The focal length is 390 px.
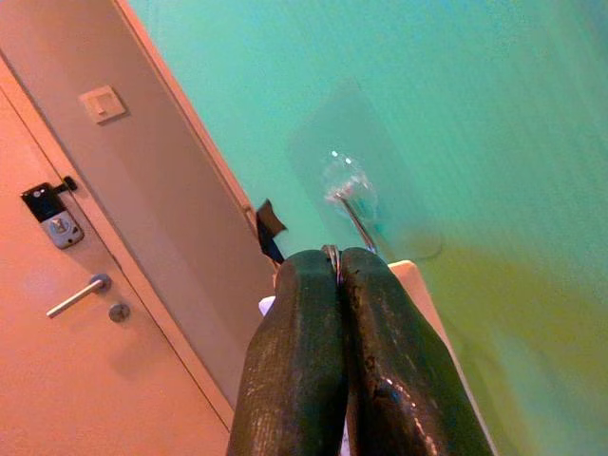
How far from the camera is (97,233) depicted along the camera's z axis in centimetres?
91.6

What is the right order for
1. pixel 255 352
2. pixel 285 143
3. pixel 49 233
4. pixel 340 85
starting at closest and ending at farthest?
pixel 255 352, pixel 340 85, pixel 285 143, pixel 49 233

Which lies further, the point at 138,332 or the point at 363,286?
the point at 138,332

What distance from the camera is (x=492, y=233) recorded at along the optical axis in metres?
0.09

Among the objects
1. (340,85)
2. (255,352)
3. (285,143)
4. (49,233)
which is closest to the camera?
(255,352)

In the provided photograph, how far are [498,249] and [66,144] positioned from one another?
1.02m

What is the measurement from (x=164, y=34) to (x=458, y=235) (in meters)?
0.18

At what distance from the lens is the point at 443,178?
0.10 metres

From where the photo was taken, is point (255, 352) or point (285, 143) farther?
point (285, 143)

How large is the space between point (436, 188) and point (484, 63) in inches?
1.33

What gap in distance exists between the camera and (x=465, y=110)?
82 mm

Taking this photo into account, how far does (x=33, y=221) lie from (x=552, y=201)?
1042 mm

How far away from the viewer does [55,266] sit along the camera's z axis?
891mm

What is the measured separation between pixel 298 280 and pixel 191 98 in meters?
0.17

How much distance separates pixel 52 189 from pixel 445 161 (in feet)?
3.30

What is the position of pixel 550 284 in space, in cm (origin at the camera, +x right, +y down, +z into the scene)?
(5.7, 1.4, 9.0)

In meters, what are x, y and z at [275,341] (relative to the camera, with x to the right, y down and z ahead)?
(-0.005, 0.019, 0.063)

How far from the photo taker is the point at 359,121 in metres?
0.11

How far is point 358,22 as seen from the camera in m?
0.10

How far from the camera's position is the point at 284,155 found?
156mm

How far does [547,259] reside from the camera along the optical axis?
3.42 inches

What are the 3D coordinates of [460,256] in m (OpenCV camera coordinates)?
(0.043, 0.009, 0.106)
